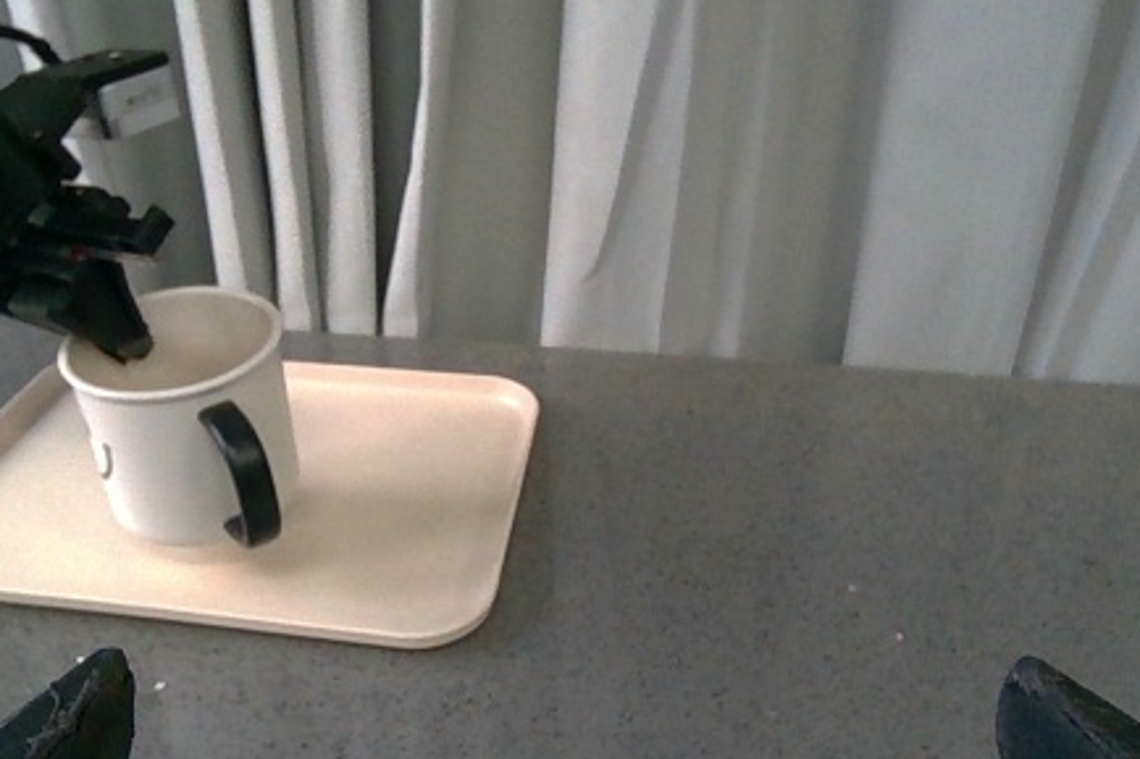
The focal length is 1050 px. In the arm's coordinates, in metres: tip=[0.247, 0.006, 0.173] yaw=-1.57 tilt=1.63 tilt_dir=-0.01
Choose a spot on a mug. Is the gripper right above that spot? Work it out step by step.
Mug: pixel (193, 426)
Going straight down, the gripper lands: below the image
Gap right in the image ≈ -0.129 m
Gap up in the image ≈ 0.306 m
Image right, in the arm's axes = (cos(yaw), sin(yaw)) = (cos(-1.57), sin(-1.57)) = (0.001, -1.000)
Image up, in the arm's axes = (-sin(yaw), cos(yaw)) = (1.000, 0.001)
Move = gap right * image right + gap up * image up = -0.129 * (0.001, -1.000) + 0.306 * (1.000, 0.001) = (0.306, 0.129) m
New position = tip + move = (0.247, 0.006) + (0.306, 0.129) = (0.553, 0.135) m
Distance to move = sqrt(0.306^2 + 0.129^2) = 0.332 m
Lined up (within 0.02 m)? 0.332 >= 0.02, so no
